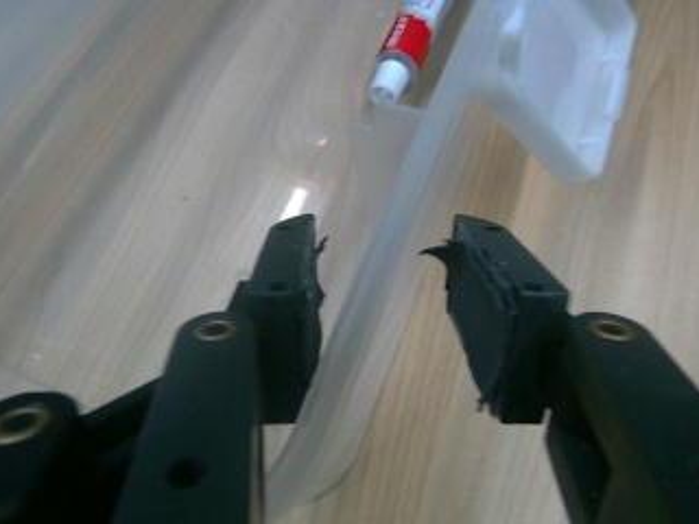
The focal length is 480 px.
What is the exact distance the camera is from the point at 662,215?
0.19 metres

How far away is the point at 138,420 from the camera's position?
0.220 feet

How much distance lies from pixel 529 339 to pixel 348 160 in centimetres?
15.4

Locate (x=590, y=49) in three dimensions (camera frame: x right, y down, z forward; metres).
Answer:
(0.077, -0.068, 0.149)

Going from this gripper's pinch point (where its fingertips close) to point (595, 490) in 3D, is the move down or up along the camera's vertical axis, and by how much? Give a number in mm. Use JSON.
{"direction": "down", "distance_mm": 29}

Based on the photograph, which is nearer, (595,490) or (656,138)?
(595,490)

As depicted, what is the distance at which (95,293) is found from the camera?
0.21 metres

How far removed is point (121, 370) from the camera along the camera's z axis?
7.47 inches

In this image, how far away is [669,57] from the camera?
218 millimetres

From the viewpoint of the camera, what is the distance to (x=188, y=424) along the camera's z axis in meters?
0.06

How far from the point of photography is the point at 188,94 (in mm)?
248

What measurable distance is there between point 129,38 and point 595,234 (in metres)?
0.27

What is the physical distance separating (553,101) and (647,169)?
96 mm

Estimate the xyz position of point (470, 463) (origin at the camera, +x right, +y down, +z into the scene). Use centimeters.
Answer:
(4.1, 6.8, 15.9)

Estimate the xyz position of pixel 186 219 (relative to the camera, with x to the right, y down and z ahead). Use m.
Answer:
(-0.074, -0.019, 0.216)

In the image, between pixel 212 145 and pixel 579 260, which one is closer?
pixel 579 260

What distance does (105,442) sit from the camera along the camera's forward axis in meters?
0.07

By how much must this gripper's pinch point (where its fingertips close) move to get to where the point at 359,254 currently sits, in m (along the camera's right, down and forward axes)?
(-0.006, -0.005, 0.085)

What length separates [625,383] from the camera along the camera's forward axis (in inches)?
2.47

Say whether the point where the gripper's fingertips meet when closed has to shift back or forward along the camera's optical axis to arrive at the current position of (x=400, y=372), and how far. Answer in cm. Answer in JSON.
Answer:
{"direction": "forward", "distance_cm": 6.3}

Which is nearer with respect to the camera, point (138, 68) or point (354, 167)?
point (354, 167)

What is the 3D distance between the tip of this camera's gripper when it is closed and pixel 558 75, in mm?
78

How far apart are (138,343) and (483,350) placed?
15.5 cm

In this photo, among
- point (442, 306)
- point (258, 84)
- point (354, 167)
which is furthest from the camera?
point (258, 84)

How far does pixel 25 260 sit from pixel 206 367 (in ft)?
0.66

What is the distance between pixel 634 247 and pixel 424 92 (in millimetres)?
115

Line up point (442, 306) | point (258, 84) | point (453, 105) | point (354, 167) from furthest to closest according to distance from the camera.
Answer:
point (258, 84), point (354, 167), point (442, 306), point (453, 105)
